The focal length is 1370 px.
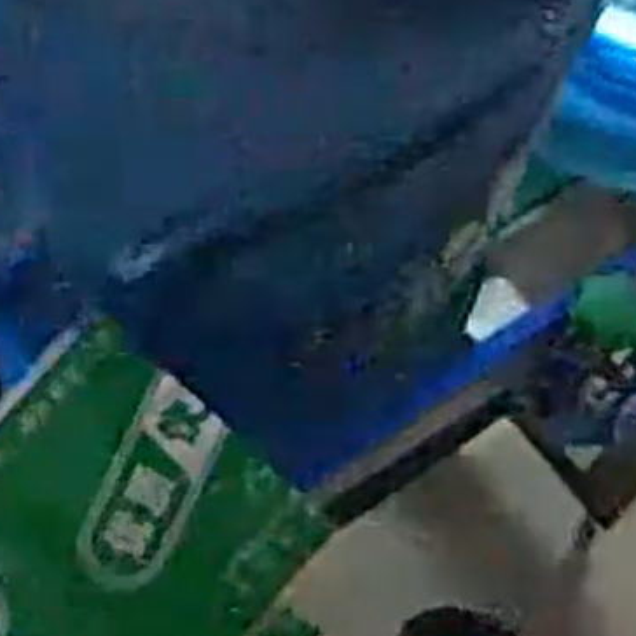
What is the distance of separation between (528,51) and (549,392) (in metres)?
0.215

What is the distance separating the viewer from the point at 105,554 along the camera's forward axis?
1.019 feet

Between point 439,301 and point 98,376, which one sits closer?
point 98,376

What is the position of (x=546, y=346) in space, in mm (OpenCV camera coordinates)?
(107, 14, 656)

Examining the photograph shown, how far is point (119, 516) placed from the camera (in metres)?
0.310

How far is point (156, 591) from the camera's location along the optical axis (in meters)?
0.313

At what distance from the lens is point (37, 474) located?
30.7 centimetres

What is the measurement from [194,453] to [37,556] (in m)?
0.043

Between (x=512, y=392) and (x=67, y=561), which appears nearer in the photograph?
(x=67, y=561)

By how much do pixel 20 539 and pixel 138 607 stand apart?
0.104 ft

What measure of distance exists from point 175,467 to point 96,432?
0.064 ft

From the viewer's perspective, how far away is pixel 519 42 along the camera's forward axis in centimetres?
49.1

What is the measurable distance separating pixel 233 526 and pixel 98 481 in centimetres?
3.3

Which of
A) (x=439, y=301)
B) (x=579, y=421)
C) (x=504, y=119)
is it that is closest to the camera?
(x=504, y=119)

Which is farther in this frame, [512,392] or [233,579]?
[512,392]

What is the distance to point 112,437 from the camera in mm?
310

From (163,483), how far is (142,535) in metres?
0.013

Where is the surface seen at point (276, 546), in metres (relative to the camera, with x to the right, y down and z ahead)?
(-0.009, 0.052, 0.312)

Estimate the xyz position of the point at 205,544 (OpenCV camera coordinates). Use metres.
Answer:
(-0.026, 0.052, 0.313)

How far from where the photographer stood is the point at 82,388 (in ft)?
1.011

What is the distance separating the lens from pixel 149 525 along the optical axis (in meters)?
0.311

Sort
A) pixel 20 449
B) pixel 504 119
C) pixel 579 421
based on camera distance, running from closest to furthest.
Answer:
pixel 20 449 → pixel 504 119 → pixel 579 421

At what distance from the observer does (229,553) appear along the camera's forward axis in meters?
0.312
